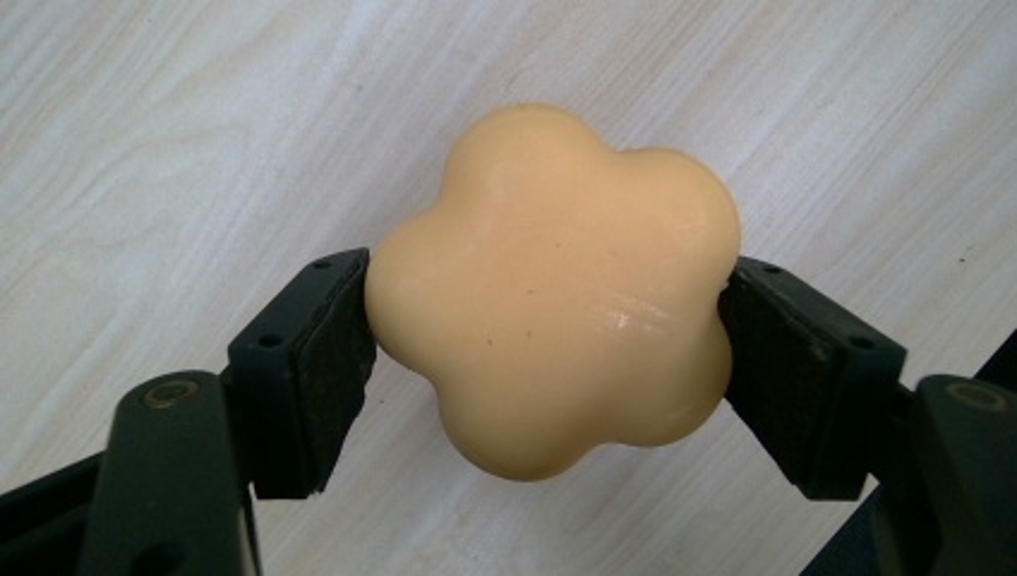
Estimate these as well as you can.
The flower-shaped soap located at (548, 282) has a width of 0.059 m.
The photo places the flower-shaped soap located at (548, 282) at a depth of 0.074 m.
